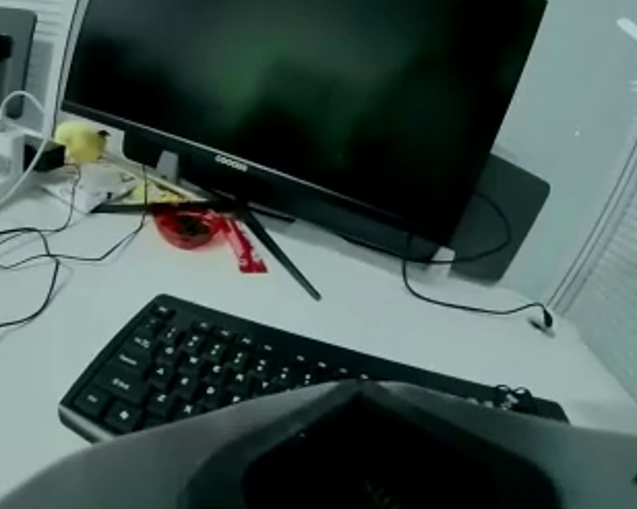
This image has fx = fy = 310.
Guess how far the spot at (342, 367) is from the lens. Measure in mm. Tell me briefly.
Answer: The distance between the lens and the spot at (342, 367) is 269 mm.
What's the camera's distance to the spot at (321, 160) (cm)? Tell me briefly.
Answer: Seen from the camera, the spot at (321, 160) lies at a depth of 38.4 cm.
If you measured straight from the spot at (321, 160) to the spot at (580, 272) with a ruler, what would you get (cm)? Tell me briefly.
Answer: From the spot at (321, 160) to the spot at (580, 272) it is 68.0 cm.
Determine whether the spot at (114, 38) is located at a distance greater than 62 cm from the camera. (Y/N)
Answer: N
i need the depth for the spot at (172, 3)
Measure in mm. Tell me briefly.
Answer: The spot at (172, 3) appears at a camera distance of 326 mm.
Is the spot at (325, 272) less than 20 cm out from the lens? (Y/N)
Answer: N
